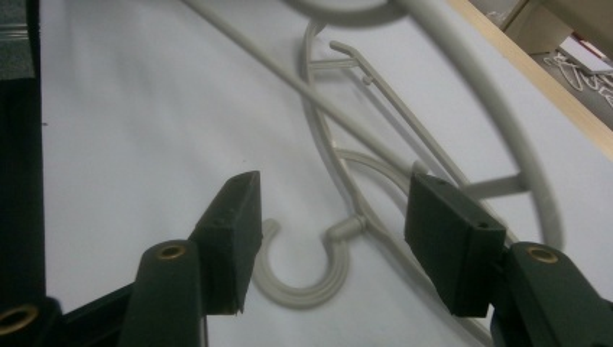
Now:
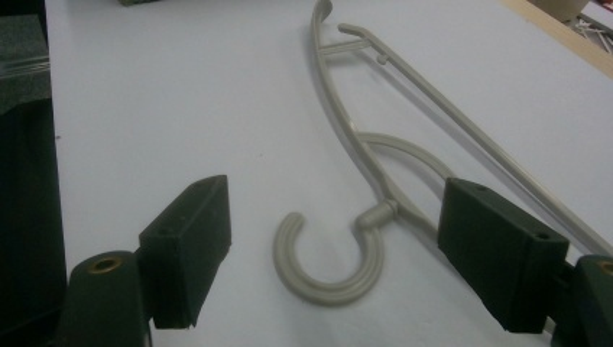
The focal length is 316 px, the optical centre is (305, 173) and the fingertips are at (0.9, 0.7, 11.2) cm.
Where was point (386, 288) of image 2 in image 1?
[347, 295]
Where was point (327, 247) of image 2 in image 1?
[298, 255]
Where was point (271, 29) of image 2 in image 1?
[265, 38]
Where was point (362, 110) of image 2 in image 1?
[343, 127]
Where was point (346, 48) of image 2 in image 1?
[335, 65]
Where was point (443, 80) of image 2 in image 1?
[421, 105]
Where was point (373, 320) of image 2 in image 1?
[333, 323]
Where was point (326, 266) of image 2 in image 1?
[295, 272]
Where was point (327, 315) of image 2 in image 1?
[293, 318]
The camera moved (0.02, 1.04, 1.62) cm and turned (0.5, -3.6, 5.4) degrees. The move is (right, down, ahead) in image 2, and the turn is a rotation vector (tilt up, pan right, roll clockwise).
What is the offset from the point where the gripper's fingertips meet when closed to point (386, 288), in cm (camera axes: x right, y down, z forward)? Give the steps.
Match in image 1: (347, 295)
Lens distortion: small
Without the rotation = (347, 295) rotated by (-0.5, 3.6, -5.4) degrees = (379, 294)
Disparity in x = 379 - 386 = -7 px, too small to triangulate
Depth ≈ 18.3 cm
Right of the camera = (x - centre x) × depth / focal length = (386 - 305) × 18.3 / 316 = 4.7 cm
Down from the camera = (y - centre y) × depth / focal length = (288 - 173) × 18.3 / 316 = 6.7 cm
Offset = (right, down, depth) - fingertips = (4.7, 6.7, 18.3) - (0.9, 0.7, 11.2) = (3.8, 6.0, 7.1) cm
If I closed now, would that point be between the fingertips? no
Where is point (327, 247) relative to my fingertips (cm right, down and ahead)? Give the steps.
Match in image 1: (298, 255)
Lens distortion: small
Without the rotation = (298, 255) rotated by (-0.5, 3.6, -5.4) degrees = (326, 257)
Disparity in y = 257 - 247 = 10 px
Pixels from centre = 257 - 173 = 84 px
Depth = (focal length × move down - pixels from centre × move ahead) / disparity = (316 × 1.04 - 84 × 1.62) / 10 = (328.64 - 136.08) / 10 = 192.56 / 10 = 19.3 cm
Right of the camera = (x - centre x) × depth / focal length = (327 - 305) × 19.3 / 316 = 1.3 cm
Down from the camera = (y - centre y) × depth / focal length = (247 - 173) × 19.3 / 316 = 4.5 cm
Offset = (right, down, depth) - fingertips = (1.3, 4.5, 19.3) - (0.9, 0.7, 11.2) = (0.4, 3.8, 8.1) cm
If I closed now, would that point be between the fingertips? no
